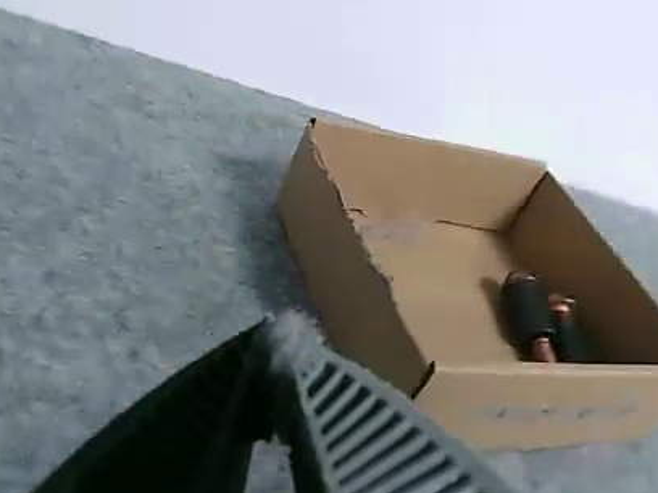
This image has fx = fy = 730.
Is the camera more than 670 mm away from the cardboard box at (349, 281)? No.
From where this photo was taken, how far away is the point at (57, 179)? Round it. Roughly 33 cm.
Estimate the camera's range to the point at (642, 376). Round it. 30 cm from the camera.
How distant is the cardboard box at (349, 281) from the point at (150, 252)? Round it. roughly 9 cm
